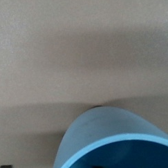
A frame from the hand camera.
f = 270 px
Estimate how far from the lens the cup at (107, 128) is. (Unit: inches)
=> around 4.9 inches
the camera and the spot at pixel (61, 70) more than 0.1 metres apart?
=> yes
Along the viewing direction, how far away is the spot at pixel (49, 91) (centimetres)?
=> around 20.4 centimetres
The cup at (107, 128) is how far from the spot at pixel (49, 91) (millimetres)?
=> around 88 millimetres
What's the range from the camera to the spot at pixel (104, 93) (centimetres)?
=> around 20.8 centimetres
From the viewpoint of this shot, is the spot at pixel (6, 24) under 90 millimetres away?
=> no
